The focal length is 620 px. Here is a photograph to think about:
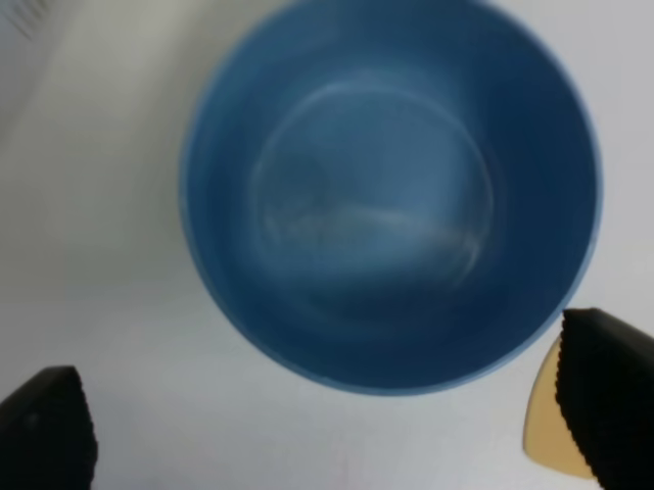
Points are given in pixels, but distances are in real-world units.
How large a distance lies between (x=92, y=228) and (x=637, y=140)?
20.1 centimetres

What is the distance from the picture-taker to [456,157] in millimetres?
229

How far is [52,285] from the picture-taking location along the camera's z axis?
21.8cm

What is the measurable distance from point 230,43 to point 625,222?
0.159 meters

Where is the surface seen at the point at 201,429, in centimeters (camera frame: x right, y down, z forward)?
(-4.4, 6.3, 21.6)

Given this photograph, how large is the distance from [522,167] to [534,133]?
1.3cm

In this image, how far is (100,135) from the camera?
224mm

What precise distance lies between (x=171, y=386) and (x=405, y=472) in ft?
0.284

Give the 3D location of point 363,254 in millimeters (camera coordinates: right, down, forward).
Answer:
(12, 3, 224)

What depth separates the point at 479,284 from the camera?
0.220 meters

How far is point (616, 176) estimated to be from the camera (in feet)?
0.761

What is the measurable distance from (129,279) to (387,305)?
0.092 metres

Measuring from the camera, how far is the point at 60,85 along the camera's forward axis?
0.225 m

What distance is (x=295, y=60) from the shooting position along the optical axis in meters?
0.209

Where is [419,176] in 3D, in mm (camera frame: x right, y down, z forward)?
(33, -26, 228)

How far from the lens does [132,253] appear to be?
221 millimetres

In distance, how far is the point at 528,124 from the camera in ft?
0.704

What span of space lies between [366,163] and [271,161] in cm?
3.4
